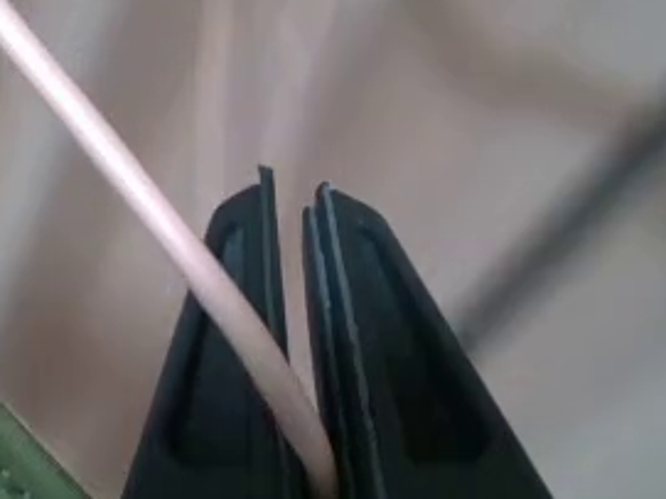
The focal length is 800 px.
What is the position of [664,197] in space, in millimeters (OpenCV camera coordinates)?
(273, -43, 698)

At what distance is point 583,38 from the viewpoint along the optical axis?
2.040 feet

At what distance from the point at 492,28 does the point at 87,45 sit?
1.167ft

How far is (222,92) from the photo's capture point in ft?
2.326

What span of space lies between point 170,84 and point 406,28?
22.0 centimetres

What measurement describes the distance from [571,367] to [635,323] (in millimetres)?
80

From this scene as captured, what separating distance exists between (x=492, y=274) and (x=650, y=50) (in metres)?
0.242

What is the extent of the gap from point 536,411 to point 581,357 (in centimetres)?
8.4

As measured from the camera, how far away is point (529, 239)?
0.739 meters

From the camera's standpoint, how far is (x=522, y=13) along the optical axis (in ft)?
2.045

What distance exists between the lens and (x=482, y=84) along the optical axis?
663 mm

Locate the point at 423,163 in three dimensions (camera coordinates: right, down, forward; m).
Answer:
(0.078, -0.076, 0.717)

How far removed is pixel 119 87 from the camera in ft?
2.383

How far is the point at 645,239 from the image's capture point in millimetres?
728

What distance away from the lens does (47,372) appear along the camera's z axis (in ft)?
3.333

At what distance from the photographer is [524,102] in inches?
26.09

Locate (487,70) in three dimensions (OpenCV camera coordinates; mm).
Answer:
(121, -144, 655)
